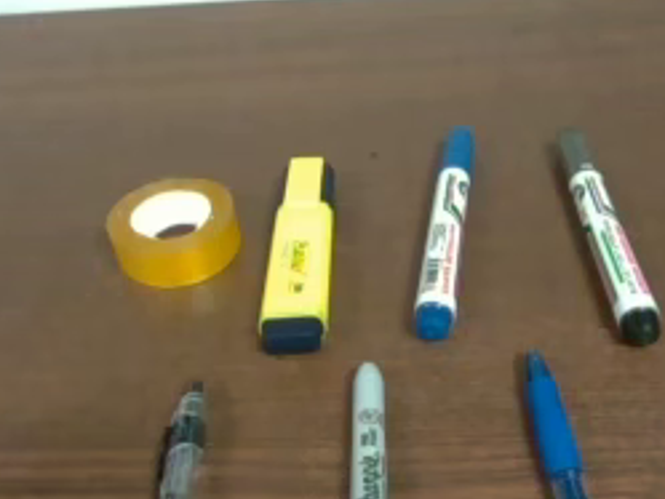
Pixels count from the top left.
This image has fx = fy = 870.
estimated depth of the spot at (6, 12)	24.6 in.
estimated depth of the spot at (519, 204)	15.7 in.
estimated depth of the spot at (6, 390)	13.3 in.
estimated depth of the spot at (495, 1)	22.8 in.
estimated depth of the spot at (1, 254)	16.0 in.
